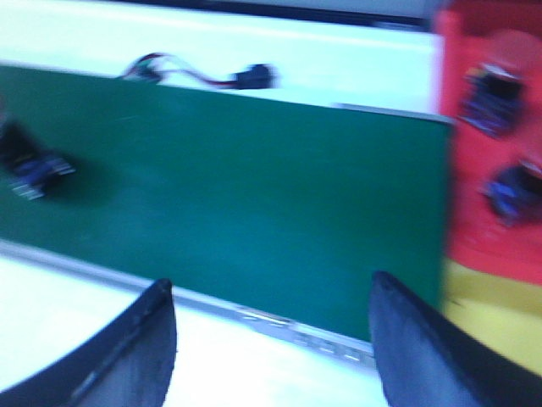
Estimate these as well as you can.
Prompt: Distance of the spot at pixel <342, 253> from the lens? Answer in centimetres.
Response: About 24.7 centimetres

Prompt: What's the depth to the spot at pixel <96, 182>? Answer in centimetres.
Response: About 28.8 centimetres

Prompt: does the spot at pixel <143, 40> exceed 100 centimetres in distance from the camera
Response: No

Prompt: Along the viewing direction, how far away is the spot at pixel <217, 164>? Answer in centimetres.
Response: About 28.4 centimetres

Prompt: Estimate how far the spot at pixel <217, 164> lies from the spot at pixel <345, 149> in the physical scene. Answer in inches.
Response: About 3.4 inches

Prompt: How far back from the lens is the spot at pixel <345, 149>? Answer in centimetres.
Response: About 27.8 centimetres

